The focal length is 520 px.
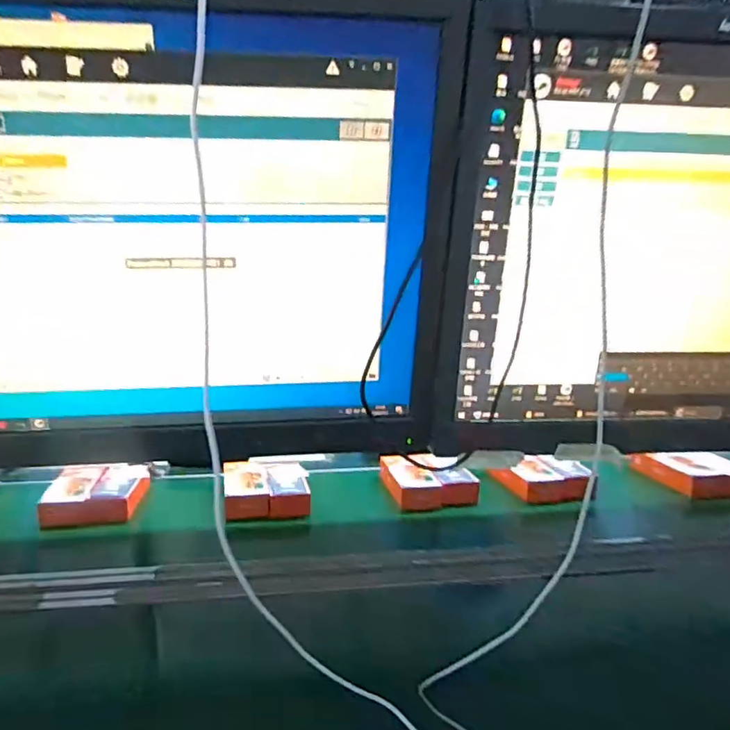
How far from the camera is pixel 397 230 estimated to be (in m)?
0.367

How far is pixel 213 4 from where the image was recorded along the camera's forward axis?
0.294 metres

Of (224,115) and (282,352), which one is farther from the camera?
(282,352)

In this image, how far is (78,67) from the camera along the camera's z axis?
0.291 m

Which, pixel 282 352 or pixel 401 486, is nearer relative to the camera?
pixel 282 352

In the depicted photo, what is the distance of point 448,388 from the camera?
412 mm

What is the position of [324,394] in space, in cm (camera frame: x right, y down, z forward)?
(-3.3, 2.3, 39.9)

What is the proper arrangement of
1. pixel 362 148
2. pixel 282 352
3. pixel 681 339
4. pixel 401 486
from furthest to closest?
pixel 401 486, pixel 681 339, pixel 282 352, pixel 362 148

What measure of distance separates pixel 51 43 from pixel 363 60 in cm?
18.8

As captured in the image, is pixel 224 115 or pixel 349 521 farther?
pixel 349 521

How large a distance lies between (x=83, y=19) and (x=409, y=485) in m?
1.152

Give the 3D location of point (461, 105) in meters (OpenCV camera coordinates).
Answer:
(0.061, -0.172, 0.350)

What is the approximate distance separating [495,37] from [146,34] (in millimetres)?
221

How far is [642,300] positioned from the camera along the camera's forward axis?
2.177 feet

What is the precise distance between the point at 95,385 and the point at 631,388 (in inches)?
16.39

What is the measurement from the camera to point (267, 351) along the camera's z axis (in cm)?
38.2

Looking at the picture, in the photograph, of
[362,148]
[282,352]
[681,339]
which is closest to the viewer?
[362,148]

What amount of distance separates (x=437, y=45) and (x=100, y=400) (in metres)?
0.336

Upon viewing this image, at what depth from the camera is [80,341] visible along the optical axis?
349mm

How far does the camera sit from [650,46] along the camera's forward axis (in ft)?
1.211

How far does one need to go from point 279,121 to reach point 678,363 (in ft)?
1.174

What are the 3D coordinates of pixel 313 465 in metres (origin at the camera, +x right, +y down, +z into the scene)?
(-0.145, 0.266, 1.388)

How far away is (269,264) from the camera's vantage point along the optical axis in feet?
1.184
